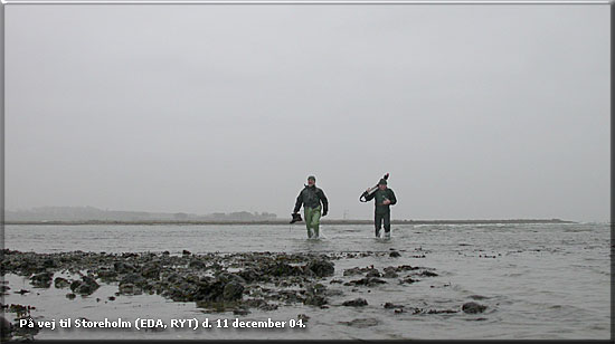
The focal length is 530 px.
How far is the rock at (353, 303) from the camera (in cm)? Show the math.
Opposite edges: (341, 304), (367, 302)
Physical size ~ 36.5 cm
Size in pixels = sqrt((367 - 341)**2 + (304 - 302)**2) = 26 px
Depth = focal length * physical size / size in pixels = 530 * 36.5 / 26 = 744.0 cm
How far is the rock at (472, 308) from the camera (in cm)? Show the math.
Opposite edges: (461, 307), (487, 307)
Physical size ~ 33.4 cm
Size in pixels = 487 - 461 = 26 px
Depth = focal length * physical size / size in pixels = 530 * 33.4 / 26 = 680.8 cm
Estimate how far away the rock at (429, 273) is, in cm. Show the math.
Opposite edges: (420, 273), (438, 274)
Physical size ~ 36.5 cm
Size in pixels = sqrt((438 - 420)**2 + (274 - 273)**2) = 18 px
Depth = focal length * physical size / size in pixels = 530 * 36.5 / 18 = 1074.7 cm
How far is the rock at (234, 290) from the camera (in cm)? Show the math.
Opposite edges: (222, 290), (244, 290)
Physical size ~ 31.0 cm
Size in pixels = 244 - 222 = 22 px
Depth = focal length * physical size / size in pixels = 530 * 31.0 / 22 = 746.8 cm
